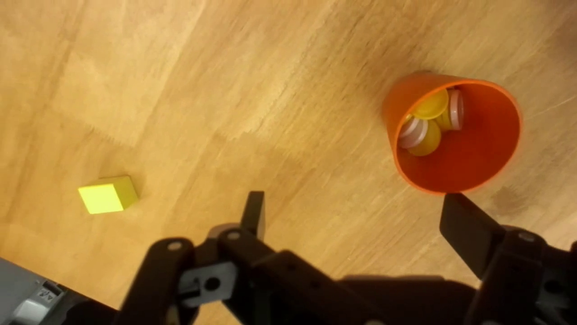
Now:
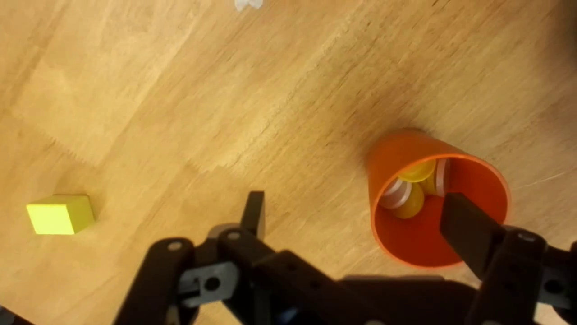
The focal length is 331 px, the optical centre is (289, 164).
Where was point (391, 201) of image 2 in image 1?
[409, 140]
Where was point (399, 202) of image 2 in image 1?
[417, 141]
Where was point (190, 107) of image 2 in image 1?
[211, 79]
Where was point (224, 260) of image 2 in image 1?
on the gripper
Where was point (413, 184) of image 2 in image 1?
[428, 121]
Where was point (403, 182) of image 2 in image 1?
[419, 121]
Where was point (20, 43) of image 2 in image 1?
[51, 40]
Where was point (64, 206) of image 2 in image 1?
[111, 185]
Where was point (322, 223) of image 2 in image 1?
[346, 175]
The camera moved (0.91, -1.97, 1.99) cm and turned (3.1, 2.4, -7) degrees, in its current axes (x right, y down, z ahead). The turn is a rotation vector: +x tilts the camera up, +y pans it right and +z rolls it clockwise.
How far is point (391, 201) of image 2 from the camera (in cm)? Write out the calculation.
In image 1: (409, 140)
Lens distortion: small
Corrected for the turn = (409, 140) rotated by (-3.1, -2.4, 7) degrees = (394, 172)
Disparity in y = 172 - 201 = -29 px
Pixels from centre = 172 - 164 = 8 px
Depth = (focal length * move down - pixels from centre * move ahead) / disparity = (331 * (-1.97) - 8 * 1.99) / (-29) = (-652.07 - 15.92) / (-29) = -667.99 / (-29) = 23.0 cm
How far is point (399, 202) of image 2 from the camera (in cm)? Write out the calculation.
In image 1: (417, 141)
Lens distortion: small
Corrected for the turn = (417, 141) rotated by (-3.1, -2.4, 7) degrees = (402, 174)
Disparity in y = 174 - 202 = -28 px
Pixels from centre = 174 - 164 = 10 px
Depth = (focal length * move down - pixels from centre * move ahead) / disparity = (331 * (-1.97) - 10 * 1.99) / (-28) = (-652.07 - 19.9) / (-28) = -671.97 / (-28) = 24.0 cm
